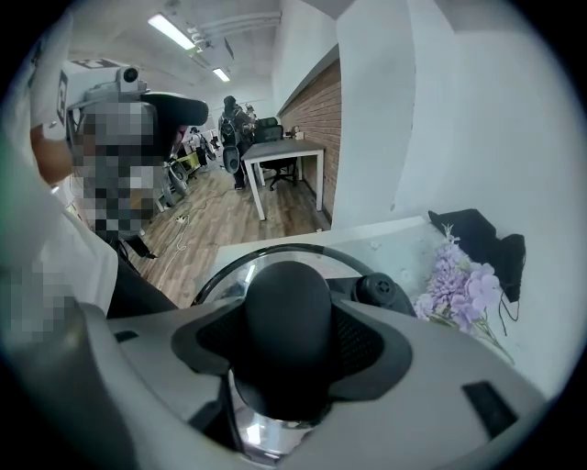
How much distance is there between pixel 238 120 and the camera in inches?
66.47

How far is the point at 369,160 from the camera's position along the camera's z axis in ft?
1.357

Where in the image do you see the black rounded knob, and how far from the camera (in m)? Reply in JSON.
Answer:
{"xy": [283, 307], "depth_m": 0.093}

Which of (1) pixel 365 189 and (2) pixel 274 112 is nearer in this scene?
(1) pixel 365 189

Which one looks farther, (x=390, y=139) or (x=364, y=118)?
(x=364, y=118)

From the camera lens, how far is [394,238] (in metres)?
0.260

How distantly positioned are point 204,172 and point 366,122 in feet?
16.915

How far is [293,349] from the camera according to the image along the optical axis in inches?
2.99

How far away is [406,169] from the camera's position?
0.285 meters

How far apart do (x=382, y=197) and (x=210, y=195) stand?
2849mm

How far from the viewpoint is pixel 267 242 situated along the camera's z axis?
0.291m

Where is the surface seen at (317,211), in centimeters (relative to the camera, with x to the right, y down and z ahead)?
(31.7, -25.9, 172.5)

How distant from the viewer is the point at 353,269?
0.479ft

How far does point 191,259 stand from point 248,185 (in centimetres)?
175.2

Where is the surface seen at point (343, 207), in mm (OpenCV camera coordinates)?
(268, -132, 701)

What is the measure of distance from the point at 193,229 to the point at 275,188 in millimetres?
1431

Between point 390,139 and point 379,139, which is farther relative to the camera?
point 379,139

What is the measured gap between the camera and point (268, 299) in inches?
3.79
